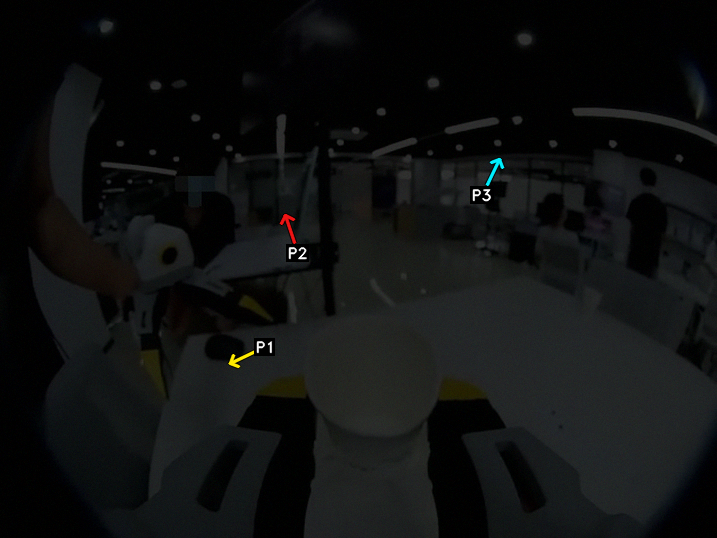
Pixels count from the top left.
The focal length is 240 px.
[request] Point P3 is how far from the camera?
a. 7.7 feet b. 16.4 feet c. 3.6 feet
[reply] b
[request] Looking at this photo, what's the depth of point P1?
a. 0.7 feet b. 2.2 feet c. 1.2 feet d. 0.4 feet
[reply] c
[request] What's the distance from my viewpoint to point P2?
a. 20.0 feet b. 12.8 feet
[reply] a
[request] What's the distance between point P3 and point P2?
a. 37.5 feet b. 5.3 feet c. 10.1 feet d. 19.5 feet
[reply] d
